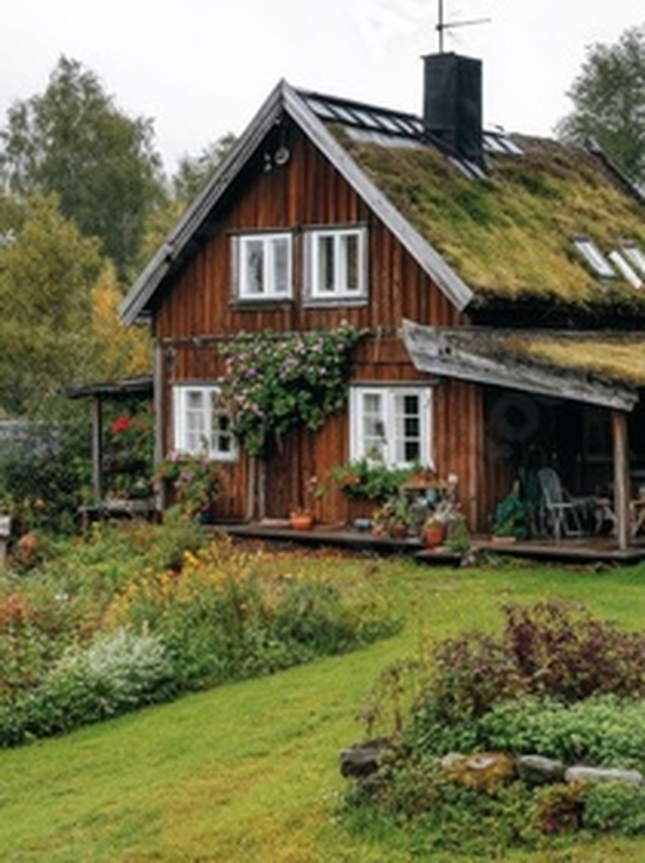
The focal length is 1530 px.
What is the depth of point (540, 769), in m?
9.80
